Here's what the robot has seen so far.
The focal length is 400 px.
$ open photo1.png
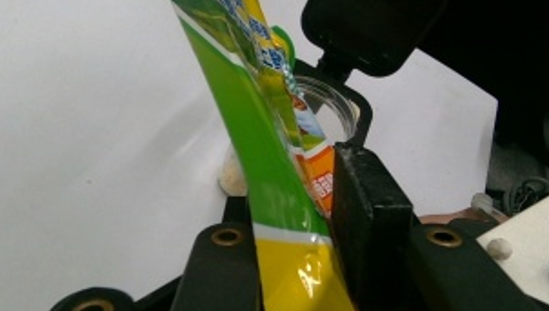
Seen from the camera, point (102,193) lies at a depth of 10.0 inches.
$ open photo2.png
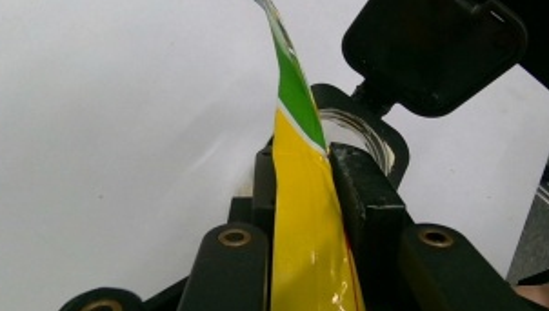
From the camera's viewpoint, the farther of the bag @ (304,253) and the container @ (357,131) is the container.
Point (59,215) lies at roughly 9.3 inches from the camera.
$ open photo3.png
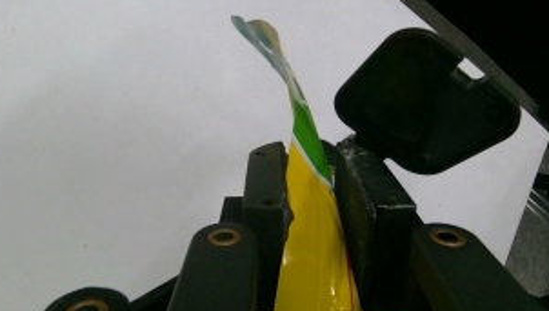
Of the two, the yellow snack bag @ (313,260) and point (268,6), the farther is point (268,6).
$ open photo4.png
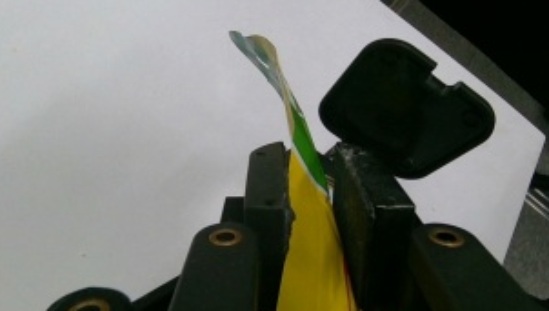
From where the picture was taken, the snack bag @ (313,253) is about 3.5 inches away.
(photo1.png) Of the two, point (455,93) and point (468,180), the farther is point (455,93).
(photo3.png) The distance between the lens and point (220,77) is 12.4 inches.
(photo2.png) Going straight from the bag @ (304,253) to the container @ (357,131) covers 6.3 inches.
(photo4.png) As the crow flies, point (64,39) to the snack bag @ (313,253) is 11.5 inches.
